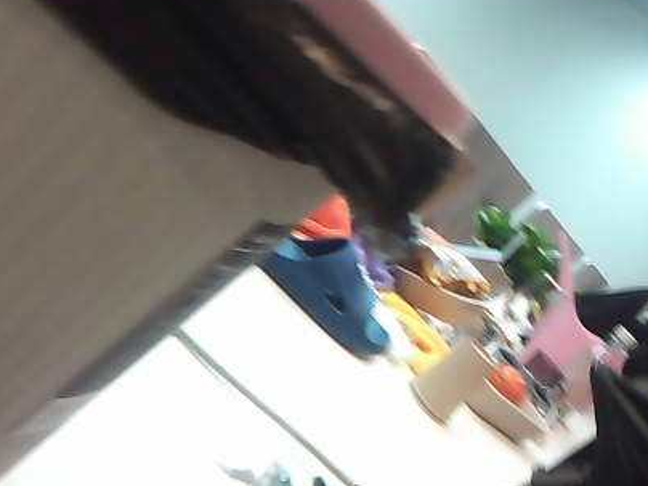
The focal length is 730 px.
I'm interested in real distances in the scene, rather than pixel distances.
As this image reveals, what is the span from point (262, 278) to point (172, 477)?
399 millimetres

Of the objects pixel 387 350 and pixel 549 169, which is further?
pixel 549 169

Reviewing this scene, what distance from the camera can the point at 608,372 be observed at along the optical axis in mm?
414

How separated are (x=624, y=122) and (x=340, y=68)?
5.12m

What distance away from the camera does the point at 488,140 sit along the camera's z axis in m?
1.87

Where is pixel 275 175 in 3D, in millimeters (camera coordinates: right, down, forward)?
(-15, -20, 221)

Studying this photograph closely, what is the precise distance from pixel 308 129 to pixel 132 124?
0.05 metres

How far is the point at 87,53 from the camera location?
182 millimetres

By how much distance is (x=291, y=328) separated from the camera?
31.42 inches

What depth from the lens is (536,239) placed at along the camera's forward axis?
1696mm

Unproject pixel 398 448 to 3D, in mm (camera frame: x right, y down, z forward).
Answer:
(79, 217, 776)

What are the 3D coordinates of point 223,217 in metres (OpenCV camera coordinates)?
(-0.031, -0.008, 0.226)

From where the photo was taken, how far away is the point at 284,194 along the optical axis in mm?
231

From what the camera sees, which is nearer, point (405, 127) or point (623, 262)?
point (405, 127)

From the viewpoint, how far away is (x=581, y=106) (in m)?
4.92

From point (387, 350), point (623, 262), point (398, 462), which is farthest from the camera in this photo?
point (623, 262)

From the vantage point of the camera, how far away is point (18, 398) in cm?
25.6

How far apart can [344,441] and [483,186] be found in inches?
59.98

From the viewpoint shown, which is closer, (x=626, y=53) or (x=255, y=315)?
(x=255, y=315)

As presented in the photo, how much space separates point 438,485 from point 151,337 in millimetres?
581

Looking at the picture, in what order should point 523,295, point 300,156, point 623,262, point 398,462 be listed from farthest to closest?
point 623,262 > point 523,295 > point 398,462 > point 300,156

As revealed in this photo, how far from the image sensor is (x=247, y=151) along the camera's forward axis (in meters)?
0.21

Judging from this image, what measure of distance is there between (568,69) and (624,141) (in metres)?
0.66
